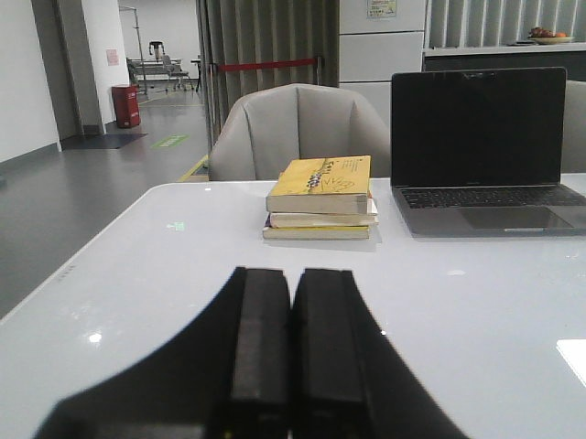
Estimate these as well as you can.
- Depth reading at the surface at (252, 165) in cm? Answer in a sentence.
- The camera is separated from the surface at (252, 165) by 115.9 cm.
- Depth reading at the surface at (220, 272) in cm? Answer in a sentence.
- The camera is separated from the surface at (220, 272) by 56.7 cm.
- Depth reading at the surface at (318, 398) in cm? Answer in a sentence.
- The camera is separated from the surface at (318, 398) by 7.0 cm.
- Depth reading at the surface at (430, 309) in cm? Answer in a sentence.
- The camera is separated from the surface at (430, 309) by 47.1 cm.
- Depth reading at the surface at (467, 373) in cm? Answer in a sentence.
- The camera is separated from the surface at (467, 373) by 38.0 cm.
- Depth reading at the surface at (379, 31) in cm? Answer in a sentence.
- The camera is separated from the surface at (379, 31) by 307.0 cm.
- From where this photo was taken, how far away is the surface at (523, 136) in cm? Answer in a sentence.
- The surface at (523, 136) lies at roughly 80.1 cm from the camera.
